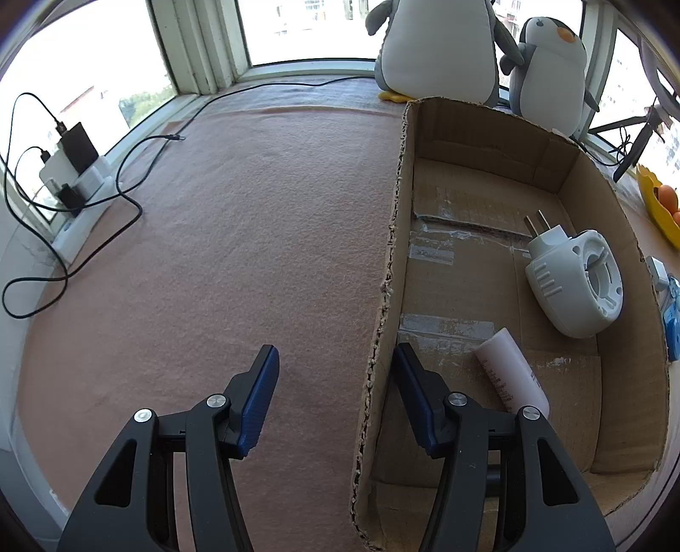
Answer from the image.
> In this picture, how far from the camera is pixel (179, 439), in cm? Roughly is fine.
Approximately 6 centimetres
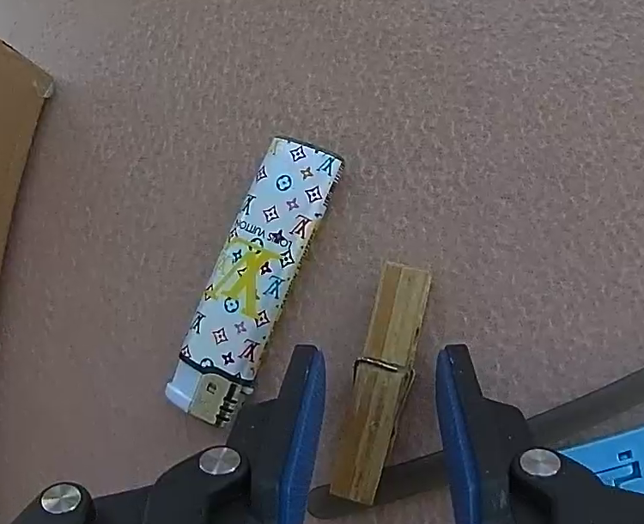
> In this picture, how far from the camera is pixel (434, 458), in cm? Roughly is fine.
Approximately 12 centimetres
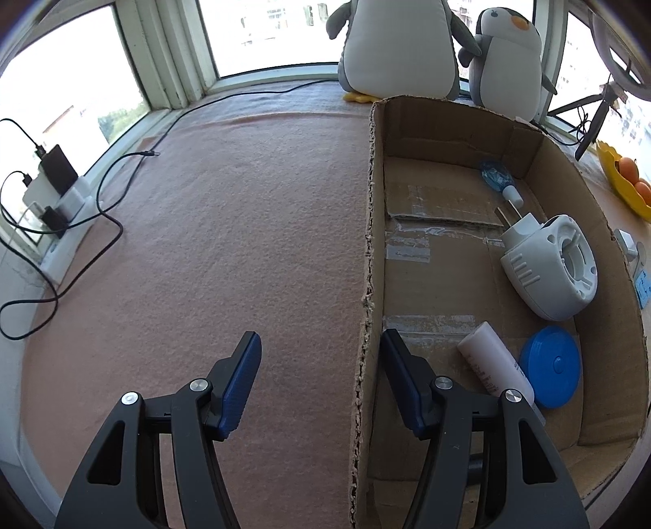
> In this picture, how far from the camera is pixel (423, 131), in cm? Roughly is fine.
Approximately 18 centimetres
